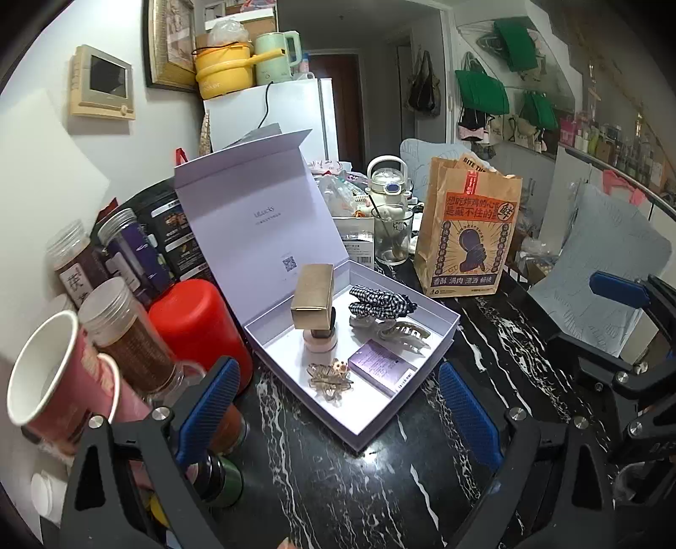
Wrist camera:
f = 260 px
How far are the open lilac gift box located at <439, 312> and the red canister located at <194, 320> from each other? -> 326 millimetres
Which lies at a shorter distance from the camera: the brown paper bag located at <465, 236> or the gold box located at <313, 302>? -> The gold box
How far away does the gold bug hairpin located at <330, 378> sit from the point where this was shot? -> 323 millimetres
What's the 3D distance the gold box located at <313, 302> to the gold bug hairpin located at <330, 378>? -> 104 millimetres
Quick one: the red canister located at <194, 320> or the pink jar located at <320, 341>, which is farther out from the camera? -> The pink jar
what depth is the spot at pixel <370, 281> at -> 451 millimetres
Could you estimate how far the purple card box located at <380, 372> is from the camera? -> 324 millimetres
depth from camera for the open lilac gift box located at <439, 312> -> 365 millimetres
